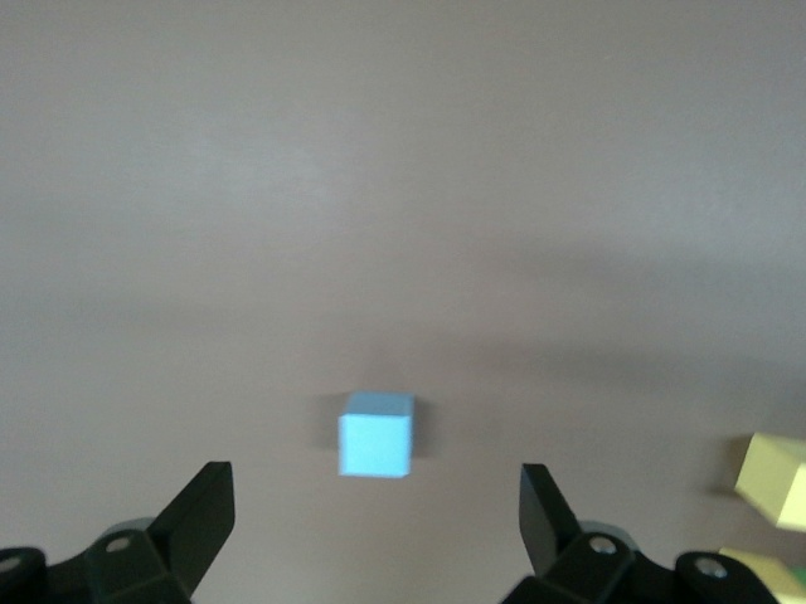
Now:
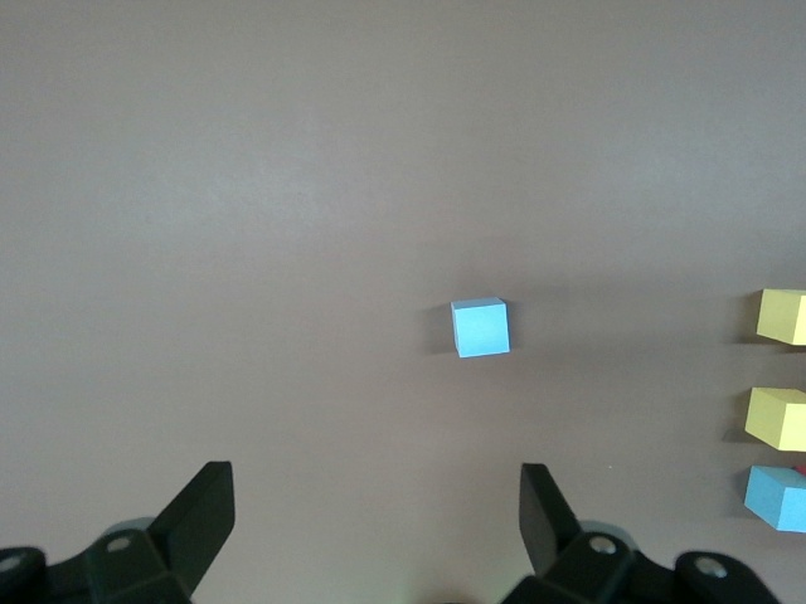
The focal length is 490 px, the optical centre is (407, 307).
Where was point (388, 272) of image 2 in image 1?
[280, 344]
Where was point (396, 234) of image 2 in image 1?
[294, 299]
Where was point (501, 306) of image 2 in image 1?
[404, 418]
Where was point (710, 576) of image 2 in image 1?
on the gripper
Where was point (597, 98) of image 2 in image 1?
[573, 161]
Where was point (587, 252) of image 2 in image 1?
[534, 355]
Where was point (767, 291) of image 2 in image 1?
[760, 436]
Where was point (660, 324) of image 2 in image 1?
[616, 455]
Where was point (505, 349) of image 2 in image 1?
[403, 472]
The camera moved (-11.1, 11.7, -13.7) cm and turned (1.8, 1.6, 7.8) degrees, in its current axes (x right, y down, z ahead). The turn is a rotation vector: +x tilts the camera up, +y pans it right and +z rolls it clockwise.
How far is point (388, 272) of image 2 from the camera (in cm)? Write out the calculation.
Match in image 1: (280, 344)
Lens distortion: small
Corrected for the turn = (280, 344) rotated by (-1.8, -1.6, -7.8) degrees = (272, 378)
Parallax in x = 272 - 388 = -116 px
Pixels from centre = 272 - 407 = -135 px
Depth = (focal length × move right - pixels from centre × move ahead) / parallax = (490 × (-11.1) - (-135) × (-13.7)) / (-116) = (-5439 - 1849.5) / (-116) = -7288.5 / (-116) = 62.8 cm
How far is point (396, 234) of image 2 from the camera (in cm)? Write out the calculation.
Match in image 1: (294, 299)
Lens distortion: small
Corrected for the turn = (294, 299) rotated by (-1.8, -1.6, -7.8) degrees = (280, 331)
Parallax in x = 280 - 396 = -116 px
Pixels from centre = 280 - 407 = -127 px
Depth = (focal length × move right - pixels from centre × move ahead) / parallax = (490 × (-11.1) - (-127) × (-13.7)) / (-116) = (-5439 - 1739.9) / (-116) = -7178.9 / (-116) = 61.9 cm
